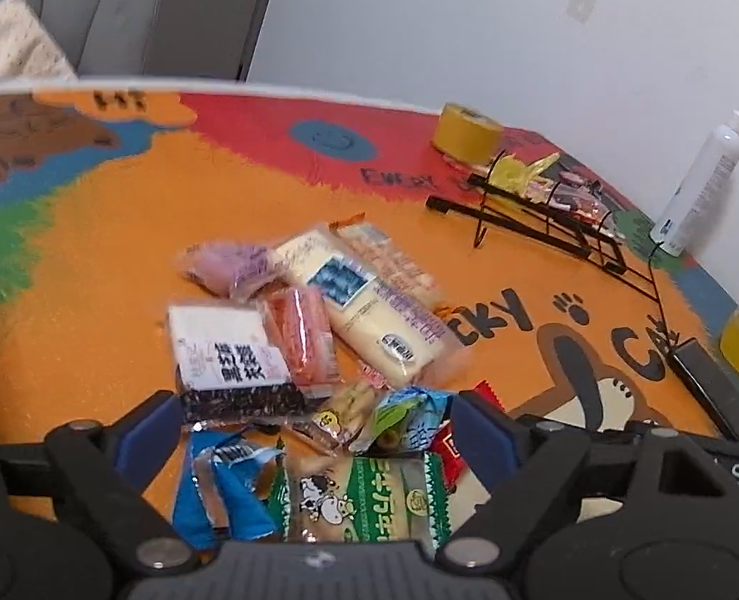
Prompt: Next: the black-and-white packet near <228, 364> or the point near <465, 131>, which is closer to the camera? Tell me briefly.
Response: Going with the black-and-white packet.

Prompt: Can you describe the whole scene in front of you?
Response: A pile of small wrapped snack packets sits on a brightly painted, mostly orange table. Behind them are a black wire rack with more wrapped items, a yellow roll-shaped object and a white bottle. A pale wall and some grey furniture are in the background.

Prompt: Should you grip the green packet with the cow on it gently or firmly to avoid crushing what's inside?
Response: Gently

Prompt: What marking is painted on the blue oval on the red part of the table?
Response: A smiley face

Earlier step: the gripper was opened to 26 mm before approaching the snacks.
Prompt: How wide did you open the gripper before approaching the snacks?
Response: 26 mm

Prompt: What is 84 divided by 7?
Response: It's 12

